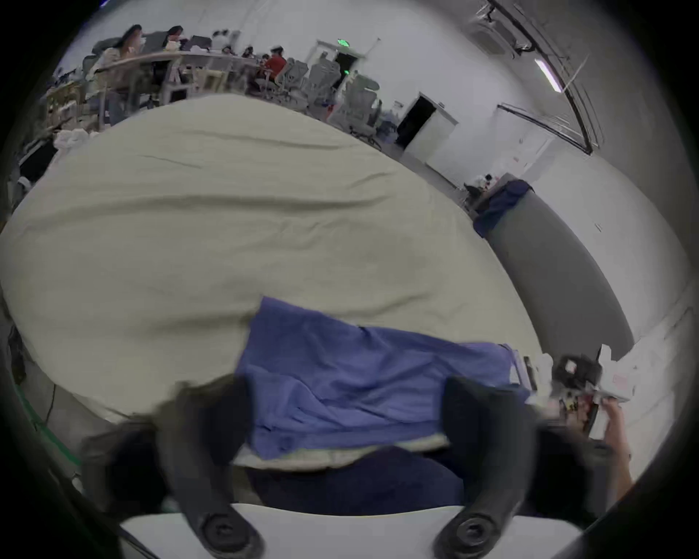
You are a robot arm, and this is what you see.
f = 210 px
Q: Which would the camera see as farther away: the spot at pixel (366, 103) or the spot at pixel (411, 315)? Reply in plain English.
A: The spot at pixel (366, 103) is the more distant one.
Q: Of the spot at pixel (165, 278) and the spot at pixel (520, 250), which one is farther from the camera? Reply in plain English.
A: The farther one is the spot at pixel (520, 250).
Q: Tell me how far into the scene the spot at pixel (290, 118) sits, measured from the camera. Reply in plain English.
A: Its depth is about 80.7 centimetres.
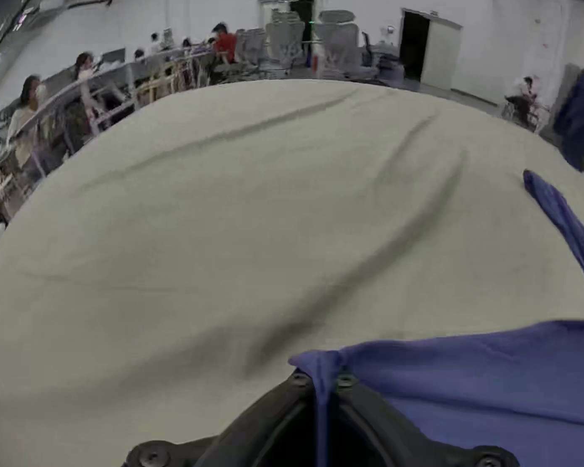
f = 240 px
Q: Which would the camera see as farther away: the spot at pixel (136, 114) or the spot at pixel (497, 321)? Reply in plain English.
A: The spot at pixel (136, 114) is the more distant one.
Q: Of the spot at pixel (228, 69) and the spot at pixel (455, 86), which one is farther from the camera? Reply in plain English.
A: The farther one is the spot at pixel (455, 86).
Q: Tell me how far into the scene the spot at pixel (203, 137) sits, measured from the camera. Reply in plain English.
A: Its depth is about 40.1 centimetres.
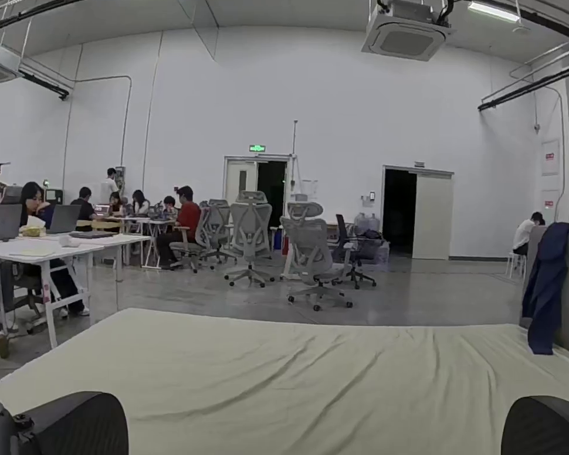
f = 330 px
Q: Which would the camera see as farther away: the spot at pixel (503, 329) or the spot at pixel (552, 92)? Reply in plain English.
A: The spot at pixel (552, 92) is the more distant one.
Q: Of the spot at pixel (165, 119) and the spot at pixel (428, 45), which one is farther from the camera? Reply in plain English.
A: The farther one is the spot at pixel (165, 119).
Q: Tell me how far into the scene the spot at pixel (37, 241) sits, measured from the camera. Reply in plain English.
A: Its depth is about 170.3 centimetres.
